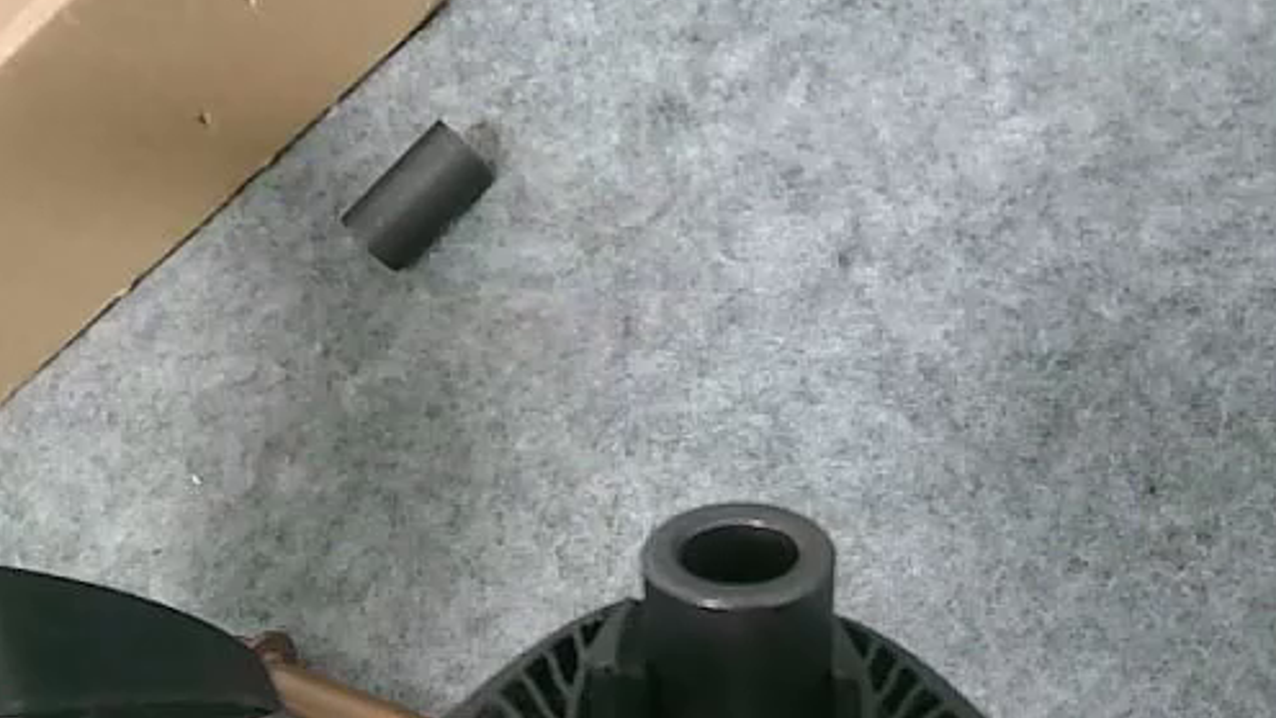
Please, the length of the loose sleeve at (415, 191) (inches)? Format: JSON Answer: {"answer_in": 1.4}
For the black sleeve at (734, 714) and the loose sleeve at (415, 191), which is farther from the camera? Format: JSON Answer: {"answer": "loose sleeve"}
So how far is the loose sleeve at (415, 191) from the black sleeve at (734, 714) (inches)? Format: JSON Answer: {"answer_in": 7.9}
